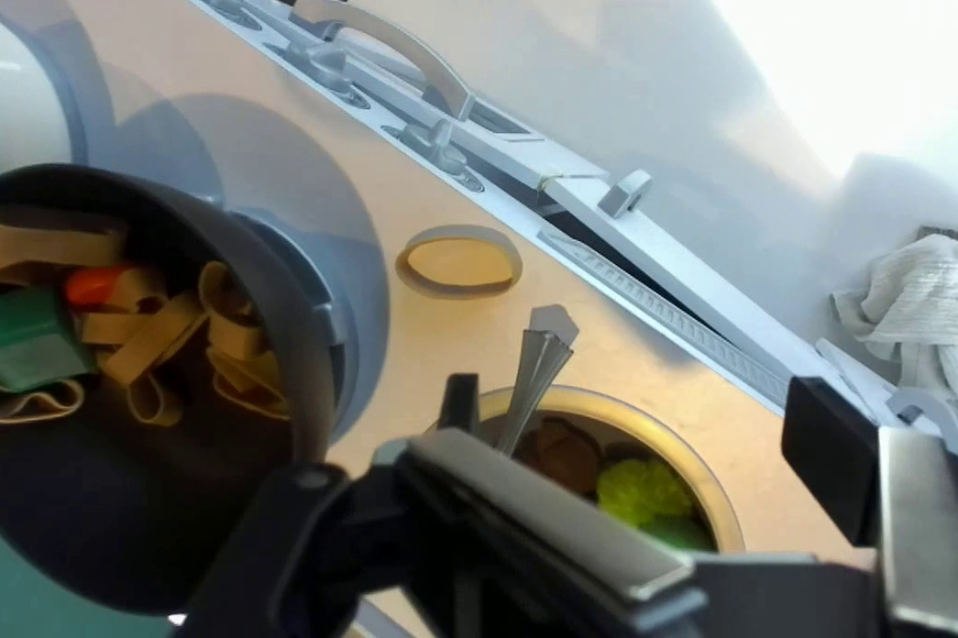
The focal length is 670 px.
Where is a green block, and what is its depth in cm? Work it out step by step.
Pixel: (26, 336)
Edge pixels: (10, 292), (39, 388)
Size in pixels = √((39 - 10)² + (388 - 292)²) = 100 px
Actual size ≈ 4.1 cm
Distance = focal length × actual size / size in pixels = 670 × 4.1 / 100 = 27.5 cm
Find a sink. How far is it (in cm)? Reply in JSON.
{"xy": [655, 435], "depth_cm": 28.0}
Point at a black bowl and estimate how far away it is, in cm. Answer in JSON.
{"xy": [133, 519], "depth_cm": 29.1}
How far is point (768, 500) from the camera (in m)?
0.277
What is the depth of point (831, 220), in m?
0.657
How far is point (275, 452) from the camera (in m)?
0.295
